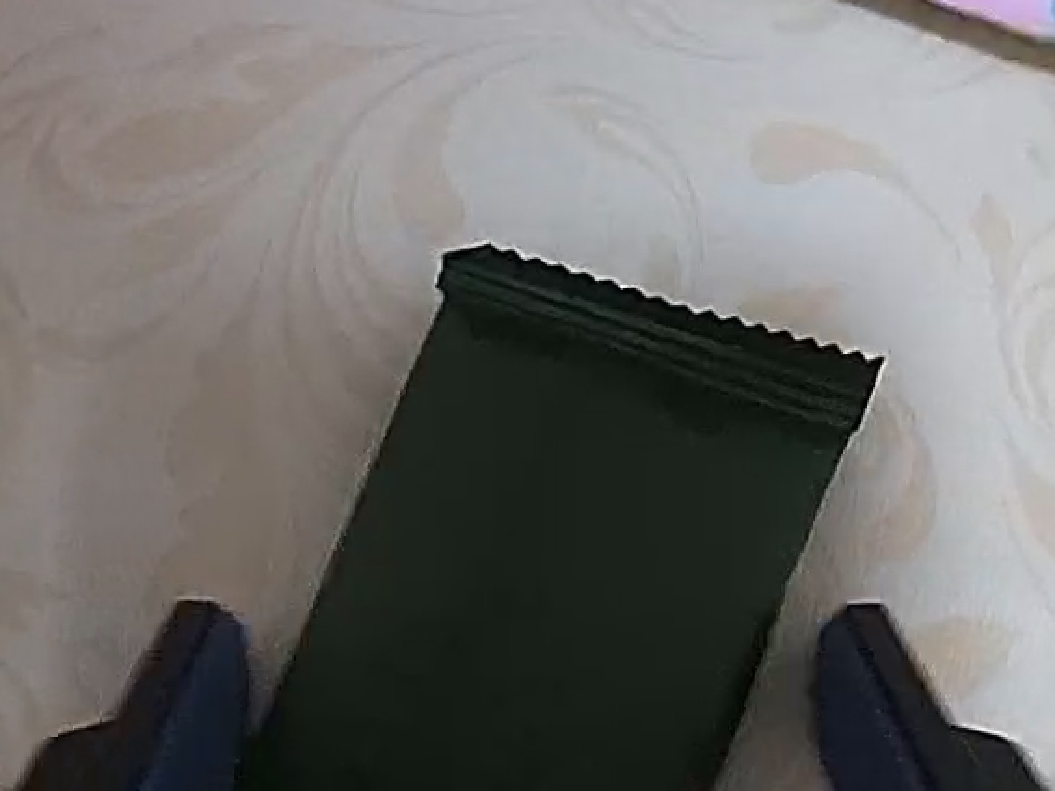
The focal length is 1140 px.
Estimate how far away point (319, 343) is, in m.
0.137
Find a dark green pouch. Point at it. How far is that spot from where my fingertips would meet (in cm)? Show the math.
Where the fingertips would meet: pixel (529, 653), depth ≈ 12.9 cm
Dark green pouch: pixel (482, 762), depth ≈ 11.1 cm
Ahead = object depth − fingertip depth = 11.1 − 12.9 = -1.8 cm
Right of the fingertips ≈ -0.5 cm
Down from the fingertips ≈ 0.6 cm
Distance = √(ahead² + right² + down²) = √((-1.8)² + (-0.5)² + 0.6²) = 2.0 cm
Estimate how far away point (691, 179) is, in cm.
14.5
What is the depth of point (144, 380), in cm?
13.5
